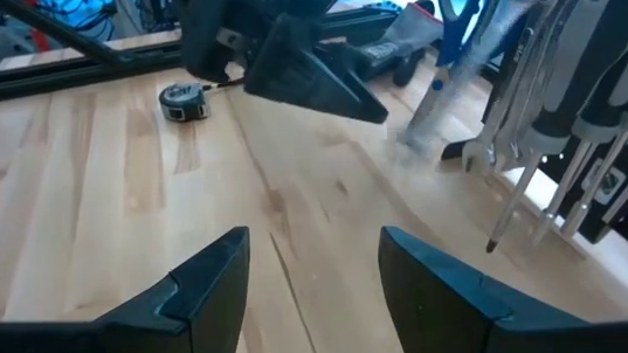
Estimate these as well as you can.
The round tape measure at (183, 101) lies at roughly 47.4 centimeters from the camera.
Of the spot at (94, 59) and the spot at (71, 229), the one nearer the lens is the spot at (71, 229).
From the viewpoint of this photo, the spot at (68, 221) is 35.6 centimeters away.
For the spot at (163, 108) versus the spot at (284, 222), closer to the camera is the spot at (284, 222).
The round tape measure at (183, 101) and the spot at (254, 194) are 18.1 centimeters apart.
